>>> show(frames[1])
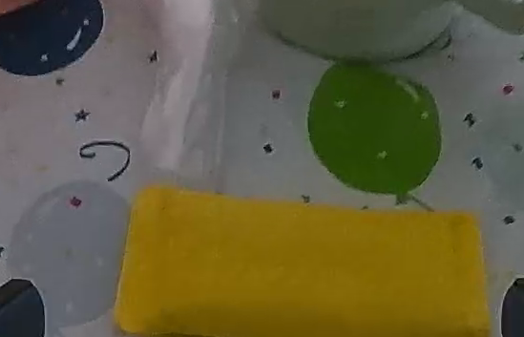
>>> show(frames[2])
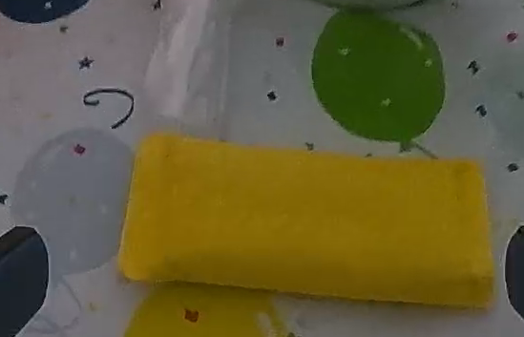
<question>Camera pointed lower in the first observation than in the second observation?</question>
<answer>no</answer>
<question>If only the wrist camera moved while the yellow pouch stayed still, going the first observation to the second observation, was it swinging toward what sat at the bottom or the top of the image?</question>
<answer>the bottom</answer>
